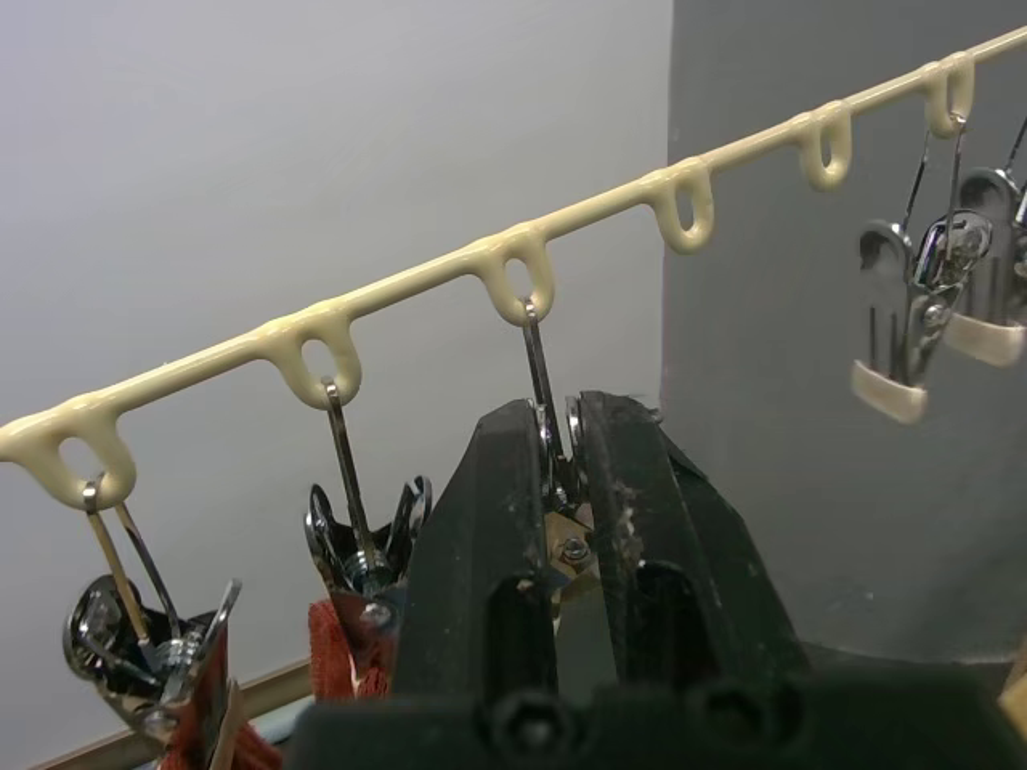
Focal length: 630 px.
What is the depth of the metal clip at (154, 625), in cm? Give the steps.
Physical size ≈ 3.4 cm
Edges: (69, 613), (225, 636)
Size in the image = √((225 − 69)² + (636 − 613)²) = 158 px
Depth = focal length × physical size ÷ size in the image = 630 × 3.4 ÷ 158 = 13.6 cm
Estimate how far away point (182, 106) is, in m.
0.672
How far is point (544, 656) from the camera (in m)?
0.064
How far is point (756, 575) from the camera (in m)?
0.067
